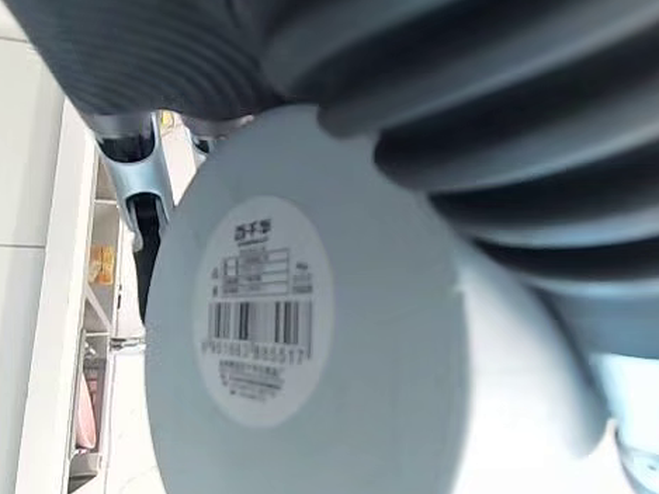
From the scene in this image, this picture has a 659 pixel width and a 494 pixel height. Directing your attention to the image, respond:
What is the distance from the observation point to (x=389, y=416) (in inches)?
2.49

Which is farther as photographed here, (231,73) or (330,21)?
(231,73)

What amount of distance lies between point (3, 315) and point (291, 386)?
0.705 meters

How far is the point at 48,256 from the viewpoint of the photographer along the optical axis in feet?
2.123

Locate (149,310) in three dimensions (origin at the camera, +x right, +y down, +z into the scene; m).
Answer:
(-0.043, 0.015, 0.099)

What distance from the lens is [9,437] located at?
0.548 metres

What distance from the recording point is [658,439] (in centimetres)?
7.2

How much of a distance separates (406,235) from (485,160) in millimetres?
15

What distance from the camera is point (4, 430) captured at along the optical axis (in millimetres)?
552

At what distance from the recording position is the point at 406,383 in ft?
0.204

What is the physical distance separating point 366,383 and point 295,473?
21mm

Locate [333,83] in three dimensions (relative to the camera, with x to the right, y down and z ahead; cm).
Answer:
(0.1, -2.5, 6.3)

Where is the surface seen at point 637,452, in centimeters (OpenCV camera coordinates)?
(5.1, 3.4, 7.4)

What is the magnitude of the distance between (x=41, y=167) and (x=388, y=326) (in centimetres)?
76.9

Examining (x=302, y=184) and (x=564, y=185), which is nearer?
(x=564, y=185)

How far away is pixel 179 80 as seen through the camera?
0.276 ft

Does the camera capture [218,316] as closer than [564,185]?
No

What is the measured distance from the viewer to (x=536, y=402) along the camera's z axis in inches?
2.52

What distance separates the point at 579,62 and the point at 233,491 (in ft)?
0.287

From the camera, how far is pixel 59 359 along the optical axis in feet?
2.157

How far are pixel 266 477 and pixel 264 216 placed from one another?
0.047 meters
